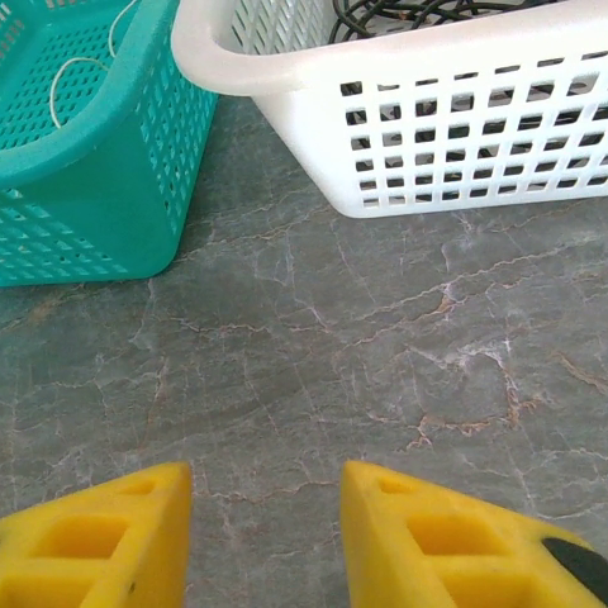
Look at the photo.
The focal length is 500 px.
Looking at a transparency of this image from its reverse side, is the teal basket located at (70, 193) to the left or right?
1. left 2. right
2
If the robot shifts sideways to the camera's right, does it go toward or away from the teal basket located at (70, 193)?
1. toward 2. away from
2
